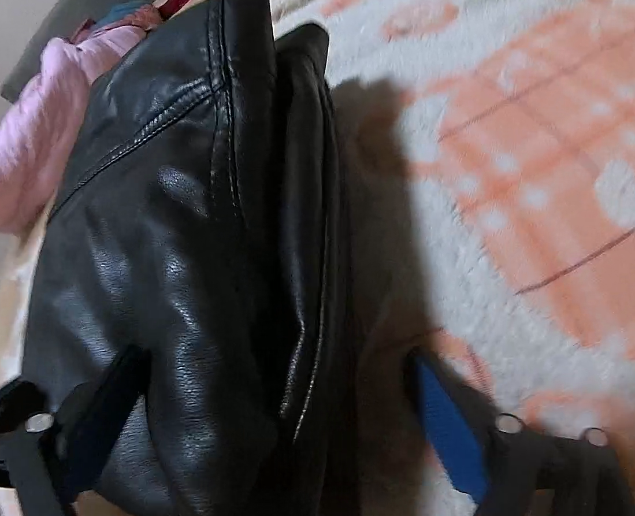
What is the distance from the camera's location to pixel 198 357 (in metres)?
0.091

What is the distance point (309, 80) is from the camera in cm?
14.8

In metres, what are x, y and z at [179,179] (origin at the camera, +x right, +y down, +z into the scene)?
(-0.052, -0.030, 0.126)

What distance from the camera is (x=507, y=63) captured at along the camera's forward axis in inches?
6.10

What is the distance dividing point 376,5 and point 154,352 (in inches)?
12.50

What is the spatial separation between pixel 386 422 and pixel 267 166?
0.349 ft

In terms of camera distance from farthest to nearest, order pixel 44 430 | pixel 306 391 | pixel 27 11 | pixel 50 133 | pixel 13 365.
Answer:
pixel 27 11 > pixel 50 133 > pixel 13 365 > pixel 306 391 > pixel 44 430

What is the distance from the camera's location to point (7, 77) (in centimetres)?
143.5

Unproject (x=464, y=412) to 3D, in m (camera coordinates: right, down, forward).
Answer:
(0.038, 0.038, 0.077)

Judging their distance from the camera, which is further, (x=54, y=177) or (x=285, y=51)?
(x=54, y=177)

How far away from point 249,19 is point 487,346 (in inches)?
6.96

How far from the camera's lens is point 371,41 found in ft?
0.773

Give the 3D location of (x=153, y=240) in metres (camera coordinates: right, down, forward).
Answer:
(-0.059, -0.007, 0.118)

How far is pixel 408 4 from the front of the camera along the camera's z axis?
0.755 feet

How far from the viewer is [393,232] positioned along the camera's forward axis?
159 mm

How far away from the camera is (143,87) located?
166 millimetres

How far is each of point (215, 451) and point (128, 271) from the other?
0.082 meters

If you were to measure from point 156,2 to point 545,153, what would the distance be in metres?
1.798

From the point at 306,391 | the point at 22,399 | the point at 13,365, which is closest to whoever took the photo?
the point at 306,391

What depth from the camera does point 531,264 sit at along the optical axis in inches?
4.60

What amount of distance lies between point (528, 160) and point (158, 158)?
162 millimetres

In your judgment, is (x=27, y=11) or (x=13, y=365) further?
(x=27, y=11)

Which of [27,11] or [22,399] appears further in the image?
[27,11]
